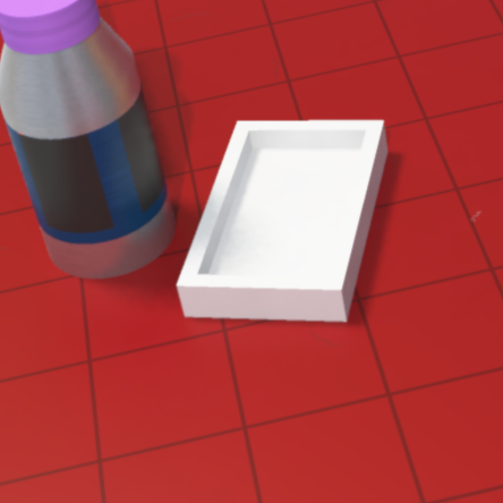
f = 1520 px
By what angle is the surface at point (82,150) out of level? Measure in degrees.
90 deg.

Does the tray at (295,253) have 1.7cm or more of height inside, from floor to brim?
No.

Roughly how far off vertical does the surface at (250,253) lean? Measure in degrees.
90 deg.

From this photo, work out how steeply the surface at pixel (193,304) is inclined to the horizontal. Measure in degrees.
90 deg.

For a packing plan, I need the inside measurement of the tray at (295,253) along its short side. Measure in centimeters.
4.1cm.

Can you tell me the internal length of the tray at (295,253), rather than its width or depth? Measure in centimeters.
7.5cm.

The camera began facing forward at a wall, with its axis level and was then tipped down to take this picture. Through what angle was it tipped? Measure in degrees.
39 deg.

